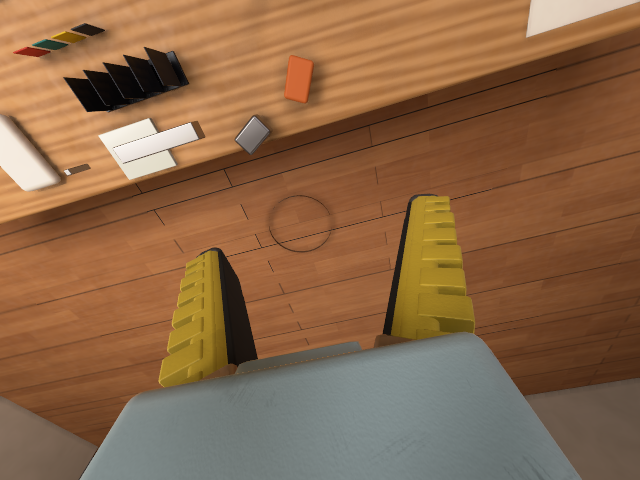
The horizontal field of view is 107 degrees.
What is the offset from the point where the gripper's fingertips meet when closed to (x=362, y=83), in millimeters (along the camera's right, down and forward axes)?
(113, -409, 477)

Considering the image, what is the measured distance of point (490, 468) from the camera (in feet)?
0.099

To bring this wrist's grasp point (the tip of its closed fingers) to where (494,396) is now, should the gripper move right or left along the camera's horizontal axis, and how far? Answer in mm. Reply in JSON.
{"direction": "right", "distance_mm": 29}

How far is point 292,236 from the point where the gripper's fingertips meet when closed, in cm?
158.2

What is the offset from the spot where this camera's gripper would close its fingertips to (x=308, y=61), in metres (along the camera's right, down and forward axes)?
(-0.025, -0.417, 0.411)

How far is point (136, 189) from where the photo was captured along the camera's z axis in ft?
4.927

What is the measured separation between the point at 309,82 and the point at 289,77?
0.048 meters

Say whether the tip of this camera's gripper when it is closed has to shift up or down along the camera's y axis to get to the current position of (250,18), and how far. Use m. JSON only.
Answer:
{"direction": "up", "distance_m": 0.512}

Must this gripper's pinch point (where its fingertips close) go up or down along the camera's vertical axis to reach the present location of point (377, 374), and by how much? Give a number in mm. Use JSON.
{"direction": "down", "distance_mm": 23}

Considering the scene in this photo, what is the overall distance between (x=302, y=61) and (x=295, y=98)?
3.01 inches

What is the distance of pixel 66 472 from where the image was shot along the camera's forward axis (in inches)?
119.00

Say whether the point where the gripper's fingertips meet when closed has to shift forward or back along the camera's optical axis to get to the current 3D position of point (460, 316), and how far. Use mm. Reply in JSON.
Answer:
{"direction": "back", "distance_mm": 81}

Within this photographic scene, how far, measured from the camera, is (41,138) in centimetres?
66.2

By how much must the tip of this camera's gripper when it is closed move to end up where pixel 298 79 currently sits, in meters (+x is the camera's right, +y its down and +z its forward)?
(-0.049, -0.386, 0.427)

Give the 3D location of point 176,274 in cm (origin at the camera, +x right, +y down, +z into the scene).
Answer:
(-112.4, 27.0, 185.6)

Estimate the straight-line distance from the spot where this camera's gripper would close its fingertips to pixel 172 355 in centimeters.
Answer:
8.6

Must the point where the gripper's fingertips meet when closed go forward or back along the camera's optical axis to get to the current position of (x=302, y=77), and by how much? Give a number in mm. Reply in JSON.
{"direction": "forward", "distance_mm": 425}

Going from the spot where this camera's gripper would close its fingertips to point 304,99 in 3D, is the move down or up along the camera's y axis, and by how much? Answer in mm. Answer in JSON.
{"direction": "up", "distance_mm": 351}

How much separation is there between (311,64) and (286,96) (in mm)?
90

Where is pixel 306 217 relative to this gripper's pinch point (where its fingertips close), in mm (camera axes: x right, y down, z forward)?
(-91, -157, 1496)
